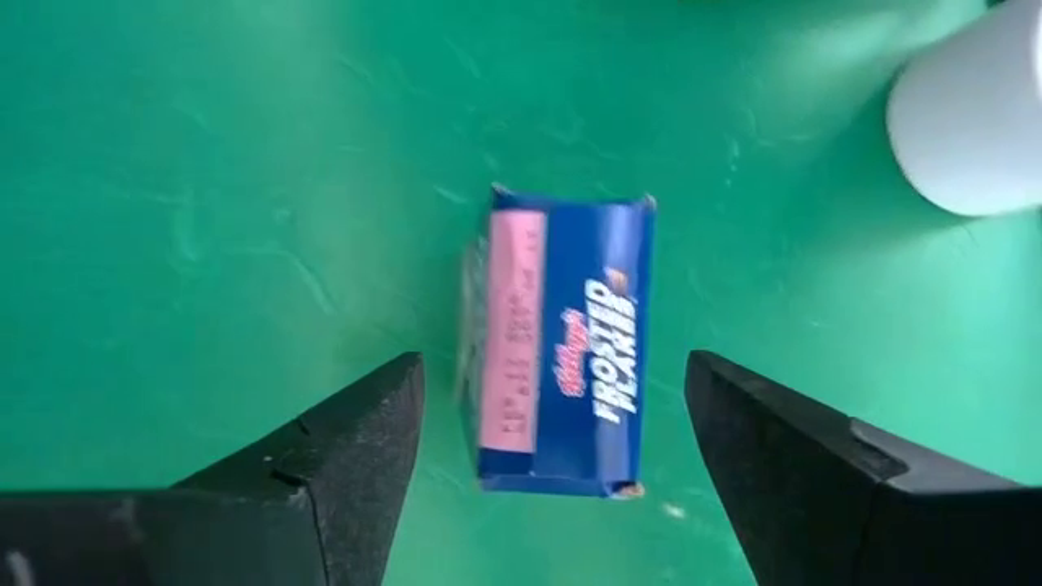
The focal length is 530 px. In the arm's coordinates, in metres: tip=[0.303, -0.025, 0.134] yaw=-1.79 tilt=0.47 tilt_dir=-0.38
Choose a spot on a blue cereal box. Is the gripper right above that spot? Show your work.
Blue cereal box: pixel (560, 341)
Where the gripper would land: (561, 379)
Error right in the image ≈ -0.001 m
Error up in the image ≈ 0.008 m
Image right, in the arm's axes = (cos(yaw), sin(yaw)) = (cos(-1.79), sin(-1.79)) = (-0.217, -0.976)
Image up, in the arm's axes = (-sin(yaw), cos(yaw)) = (0.976, -0.217)
Move = error right × image right + error up × image up = -0.001 × (-0.217, -0.976) + 0.008 × (0.976, -0.217) = (0.008, -0.001) m
New position = tip + move = (0.303, -0.025) + (0.008, -0.001) = (0.311, -0.026) m
Length of the move = √(0.008² + (-0.001)²) = 0.008 m
Lined up (within 0.02 m)? 0.008 < 0.02, so yes
